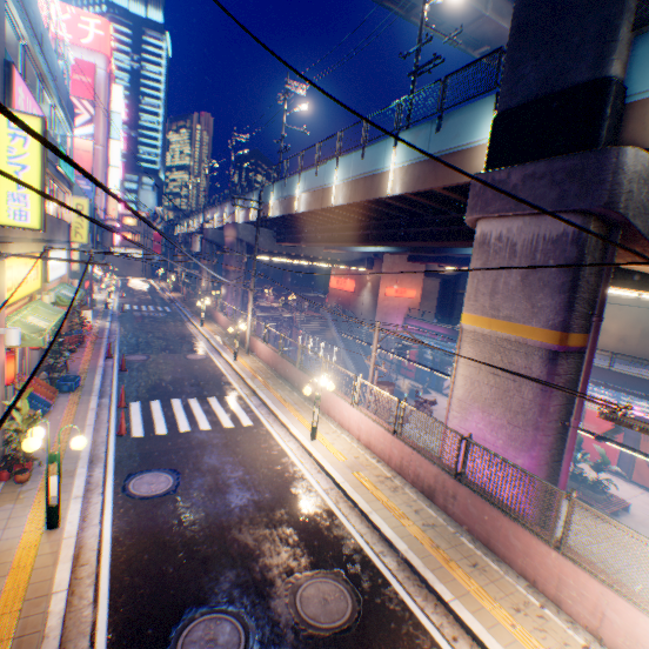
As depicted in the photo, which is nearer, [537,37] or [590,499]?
[537,37]

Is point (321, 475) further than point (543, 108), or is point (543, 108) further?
point (321, 475)

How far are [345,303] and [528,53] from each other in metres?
41.3

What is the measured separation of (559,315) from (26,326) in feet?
46.7

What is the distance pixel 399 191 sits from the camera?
610 inches

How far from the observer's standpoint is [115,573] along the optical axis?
7272 mm

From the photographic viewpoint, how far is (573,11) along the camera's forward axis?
348 inches

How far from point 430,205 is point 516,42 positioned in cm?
670

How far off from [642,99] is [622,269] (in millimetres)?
4937

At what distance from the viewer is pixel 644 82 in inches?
319

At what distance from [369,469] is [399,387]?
86.3 feet

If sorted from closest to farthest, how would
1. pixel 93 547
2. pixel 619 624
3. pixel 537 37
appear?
pixel 619 624
pixel 93 547
pixel 537 37

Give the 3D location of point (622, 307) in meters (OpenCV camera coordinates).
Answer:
(35.04, -2.05, 43.59)

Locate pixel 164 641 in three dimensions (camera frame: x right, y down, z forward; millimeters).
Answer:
(-2558, 5056, 6108)

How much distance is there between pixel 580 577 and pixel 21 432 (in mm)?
12491

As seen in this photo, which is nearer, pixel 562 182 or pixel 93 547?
pixel 93 547

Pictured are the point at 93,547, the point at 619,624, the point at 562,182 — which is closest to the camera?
the point at 619,624

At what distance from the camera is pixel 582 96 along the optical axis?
8.55 m

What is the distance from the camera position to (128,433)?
12.6 meters

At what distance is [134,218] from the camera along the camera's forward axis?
241 feet

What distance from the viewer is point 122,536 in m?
8.19

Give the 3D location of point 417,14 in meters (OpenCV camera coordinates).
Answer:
(6.81, -22.52, 26.97)

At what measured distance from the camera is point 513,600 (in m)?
7.34
